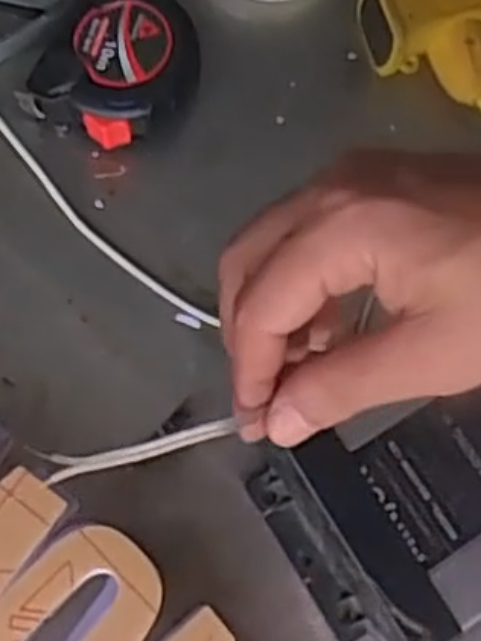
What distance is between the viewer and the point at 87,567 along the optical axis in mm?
428

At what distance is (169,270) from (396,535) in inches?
6.69

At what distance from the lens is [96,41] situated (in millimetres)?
494

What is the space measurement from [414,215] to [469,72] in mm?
280

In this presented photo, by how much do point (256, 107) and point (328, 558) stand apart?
23.7 centimetres

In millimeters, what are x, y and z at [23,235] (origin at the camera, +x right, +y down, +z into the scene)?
(-113, -44, 498)

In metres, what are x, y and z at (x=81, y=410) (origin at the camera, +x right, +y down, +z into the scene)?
(-0.079, 0.044, 0.484)

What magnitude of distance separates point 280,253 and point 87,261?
232 millimetres

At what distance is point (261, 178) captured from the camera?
0.534 metres

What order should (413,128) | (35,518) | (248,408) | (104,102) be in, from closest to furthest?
(248,408)
(35,518)
(104,102)
(413,128)

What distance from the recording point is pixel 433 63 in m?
0.527

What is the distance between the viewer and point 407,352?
28.8cm

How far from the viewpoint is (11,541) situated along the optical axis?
1.389ft

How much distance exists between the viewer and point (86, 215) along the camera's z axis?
507mm

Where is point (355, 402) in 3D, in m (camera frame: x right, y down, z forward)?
(0.034, 0.024, 0.301)

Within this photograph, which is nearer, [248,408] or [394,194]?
[394,194]

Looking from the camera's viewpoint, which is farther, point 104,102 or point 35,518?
point 104,102

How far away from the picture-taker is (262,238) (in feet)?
1.017

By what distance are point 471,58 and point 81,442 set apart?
0.285m

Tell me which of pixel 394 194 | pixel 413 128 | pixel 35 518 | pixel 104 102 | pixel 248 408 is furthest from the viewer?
pixel 413 128

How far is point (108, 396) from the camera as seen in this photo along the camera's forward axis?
0.484 m

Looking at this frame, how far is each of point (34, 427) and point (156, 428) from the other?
0.060 meters

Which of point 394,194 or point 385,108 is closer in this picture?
point 394,194
